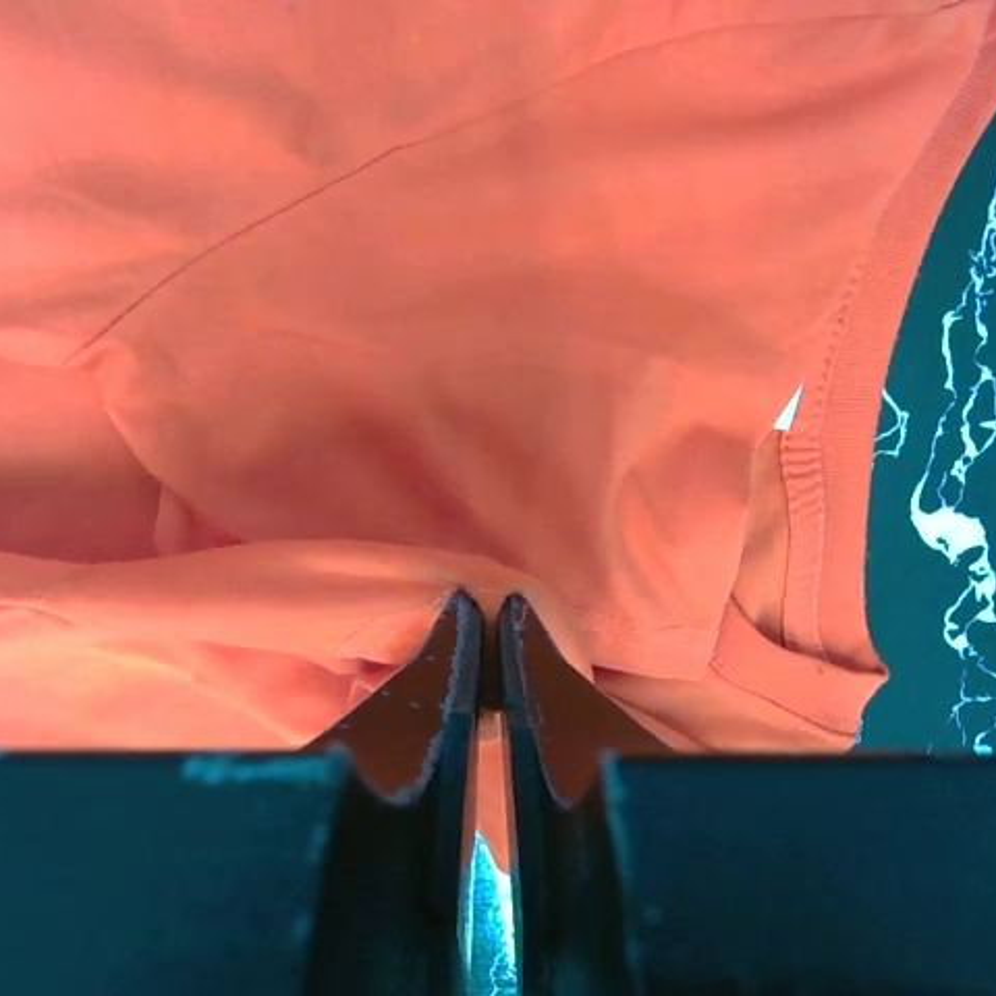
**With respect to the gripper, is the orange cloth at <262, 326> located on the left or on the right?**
Left

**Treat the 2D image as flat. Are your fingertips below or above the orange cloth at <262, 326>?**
Below

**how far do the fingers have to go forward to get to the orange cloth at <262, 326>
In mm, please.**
73 millimetres

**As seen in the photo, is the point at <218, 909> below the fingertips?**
Yes

